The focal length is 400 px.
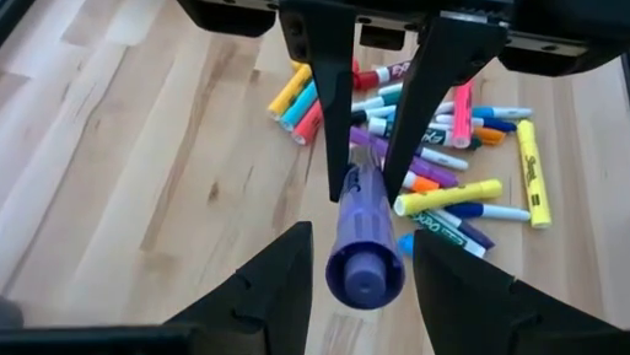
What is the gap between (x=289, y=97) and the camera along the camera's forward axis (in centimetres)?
42.0

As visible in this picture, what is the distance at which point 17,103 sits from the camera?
0.412 m

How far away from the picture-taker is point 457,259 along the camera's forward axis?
84 mm

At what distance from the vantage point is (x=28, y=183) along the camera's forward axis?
1.240 feet

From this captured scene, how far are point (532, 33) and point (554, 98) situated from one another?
1.200ft

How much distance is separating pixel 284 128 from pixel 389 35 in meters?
0.241

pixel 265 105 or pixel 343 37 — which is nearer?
pixel 343 37

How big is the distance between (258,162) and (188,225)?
90mm

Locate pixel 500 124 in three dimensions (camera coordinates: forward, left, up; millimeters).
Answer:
(429, -204, 58)

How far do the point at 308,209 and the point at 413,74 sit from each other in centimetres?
24.3

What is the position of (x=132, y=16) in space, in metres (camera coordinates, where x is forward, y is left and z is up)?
(0.471, 0.215, 0.190)

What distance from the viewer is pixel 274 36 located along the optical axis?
18.55 inches

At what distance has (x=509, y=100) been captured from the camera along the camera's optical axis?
0.455m

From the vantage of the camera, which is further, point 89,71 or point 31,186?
point 89,71

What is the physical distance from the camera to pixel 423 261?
98 mm

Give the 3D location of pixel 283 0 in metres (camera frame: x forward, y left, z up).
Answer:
(0.147, 0.012, 0.065)

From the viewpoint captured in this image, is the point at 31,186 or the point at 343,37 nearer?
the point at 343,37

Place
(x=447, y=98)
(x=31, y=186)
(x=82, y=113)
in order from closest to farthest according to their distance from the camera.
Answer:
(x=31, y=186) → (x=82, y=113) → (x=447, y=98)

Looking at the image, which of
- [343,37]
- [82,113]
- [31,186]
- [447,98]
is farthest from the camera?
[447,98]

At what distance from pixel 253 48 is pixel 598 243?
423 millimetres

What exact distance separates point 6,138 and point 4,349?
1.492ft

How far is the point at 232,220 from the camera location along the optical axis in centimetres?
37.5

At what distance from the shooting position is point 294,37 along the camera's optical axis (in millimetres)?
167
